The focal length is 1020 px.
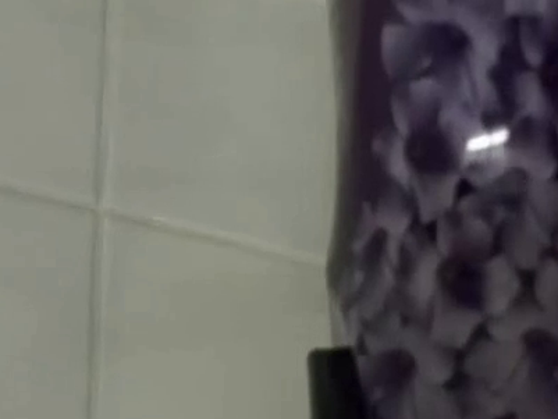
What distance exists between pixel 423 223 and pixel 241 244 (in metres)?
0.222

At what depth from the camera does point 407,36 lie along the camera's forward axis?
143mm

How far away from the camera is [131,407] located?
31.2cm

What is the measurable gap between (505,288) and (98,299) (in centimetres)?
19.4

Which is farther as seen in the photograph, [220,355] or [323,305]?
[323,305]

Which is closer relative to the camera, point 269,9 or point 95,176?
point 95,176

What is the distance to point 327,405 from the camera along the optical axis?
0.469 feet

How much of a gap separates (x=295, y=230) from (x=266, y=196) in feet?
0.063

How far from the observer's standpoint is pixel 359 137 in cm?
14.7

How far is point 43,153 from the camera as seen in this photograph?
11.96 inches

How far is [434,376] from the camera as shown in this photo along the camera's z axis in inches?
5.37

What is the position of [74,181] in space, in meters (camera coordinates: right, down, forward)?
(-0.062, -0.008, 0.310)

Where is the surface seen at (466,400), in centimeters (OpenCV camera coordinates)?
(2.5, 2.6, 13.5)

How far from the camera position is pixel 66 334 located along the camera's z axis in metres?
0.299

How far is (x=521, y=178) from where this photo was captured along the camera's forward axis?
13.8 cm

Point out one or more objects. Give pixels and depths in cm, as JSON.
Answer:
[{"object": "dishwashing liquid", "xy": [475, 167], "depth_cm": 13.8}]

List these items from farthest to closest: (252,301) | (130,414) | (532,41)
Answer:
(252,301)
(130,414)
(532,41)
